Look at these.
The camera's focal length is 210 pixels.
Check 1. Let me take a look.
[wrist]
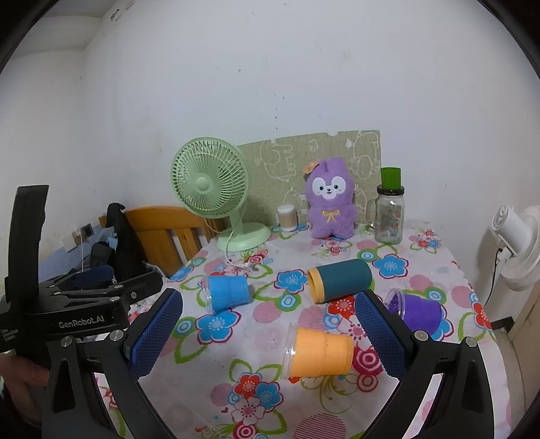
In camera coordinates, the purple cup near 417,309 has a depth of 20 centimetres.
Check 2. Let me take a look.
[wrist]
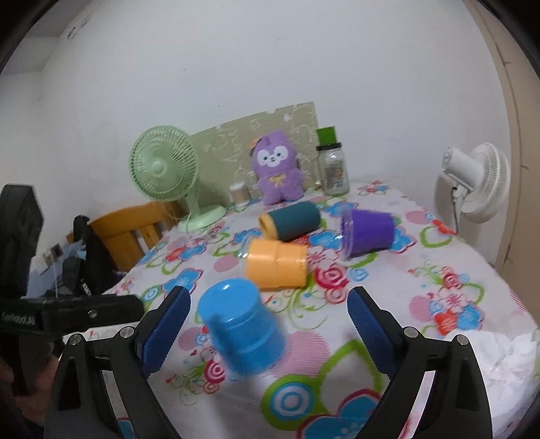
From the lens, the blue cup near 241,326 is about 14 centimetres away.
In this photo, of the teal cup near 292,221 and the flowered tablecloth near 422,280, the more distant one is the teal cup.
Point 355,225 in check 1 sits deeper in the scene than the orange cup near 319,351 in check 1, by 41 centimetres.
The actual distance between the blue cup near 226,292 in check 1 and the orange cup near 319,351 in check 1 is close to 20 centimetres.
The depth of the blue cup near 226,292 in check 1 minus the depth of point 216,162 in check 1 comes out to -11 centimetres.
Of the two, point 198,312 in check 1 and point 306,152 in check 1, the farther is point 306,152 in check 1.
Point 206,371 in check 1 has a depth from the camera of 24 centimetres.
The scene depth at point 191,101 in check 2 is 58 centimetres.
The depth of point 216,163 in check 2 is 68 centimetres.
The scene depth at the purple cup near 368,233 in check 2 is 26 centimetres.
